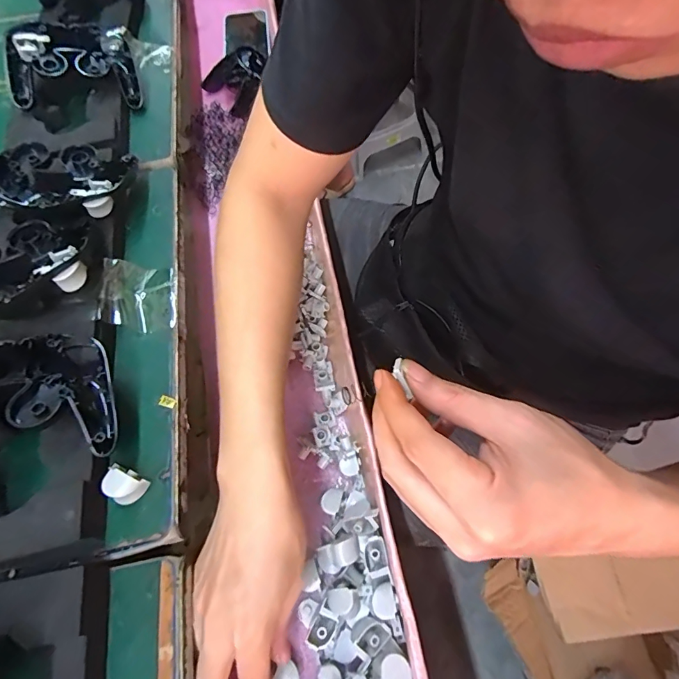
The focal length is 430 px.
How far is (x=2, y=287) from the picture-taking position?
0.362 metres

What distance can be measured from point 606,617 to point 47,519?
0.719 metres

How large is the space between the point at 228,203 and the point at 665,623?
0.787 meters

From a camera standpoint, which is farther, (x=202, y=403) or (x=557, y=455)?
(x=202, y=403)

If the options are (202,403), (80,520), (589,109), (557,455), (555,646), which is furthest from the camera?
(555,646)

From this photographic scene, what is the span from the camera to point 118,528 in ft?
1.028

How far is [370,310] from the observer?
50.5 cm

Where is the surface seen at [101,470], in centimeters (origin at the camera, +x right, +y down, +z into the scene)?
(-17.4, 9.6, 31.2)

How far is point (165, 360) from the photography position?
0.378 meters

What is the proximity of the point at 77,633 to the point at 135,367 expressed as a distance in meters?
0.193

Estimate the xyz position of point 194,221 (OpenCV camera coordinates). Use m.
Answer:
(-0.196, -0.159, 0.577)

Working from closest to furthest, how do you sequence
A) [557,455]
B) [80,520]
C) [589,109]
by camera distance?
[589,109] < [557,455] < [80,520]

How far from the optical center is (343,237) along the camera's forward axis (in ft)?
2.044

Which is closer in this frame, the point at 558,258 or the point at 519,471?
the point at 519,471

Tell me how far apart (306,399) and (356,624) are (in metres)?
0.203

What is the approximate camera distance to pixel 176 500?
1.052 ft

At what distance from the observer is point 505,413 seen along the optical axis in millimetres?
221

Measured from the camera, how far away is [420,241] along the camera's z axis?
1.513 ft

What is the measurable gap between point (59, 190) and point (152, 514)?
340mm

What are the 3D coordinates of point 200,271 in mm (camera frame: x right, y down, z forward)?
(-180, -88, 554)

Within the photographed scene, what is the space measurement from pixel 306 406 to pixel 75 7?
0.694m

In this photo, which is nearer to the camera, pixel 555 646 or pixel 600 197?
pixel 600 197

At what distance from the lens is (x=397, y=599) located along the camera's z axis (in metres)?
0.332
